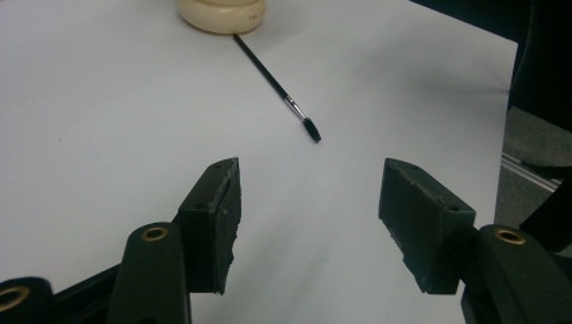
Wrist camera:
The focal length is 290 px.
The depth of the holder near <223, 14> is 306 millimeters.
The thin black paintbrush near <273, 81> lies at roughly 288 millimeters from the camera.
The spot at pixel <360, 76> sits 326 millimeters from the camera.
The segment joining the holder near <223, 14> and the thin black paintbrush near <273, 81> has a length of 95 millimeters.
The spot at pixel <417, 227> lies at a distance from the spot at pixel <484, 134> of about 286 millimeters.
The distance between the lens and the spot at pixel <475, 191> is 253 millimeters.
